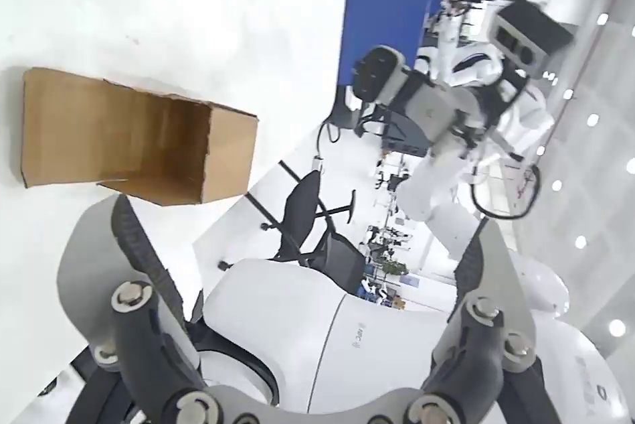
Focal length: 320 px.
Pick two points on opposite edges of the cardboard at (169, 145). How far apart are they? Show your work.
Real span ≈ 17.5 cm
Edges: (23, 125), (252, 157)
Span in the image = √((252 - 23)² + (157 - 125)²) = 231 px
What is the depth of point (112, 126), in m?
0.25
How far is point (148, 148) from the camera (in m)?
0.29
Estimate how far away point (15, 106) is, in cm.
19.0
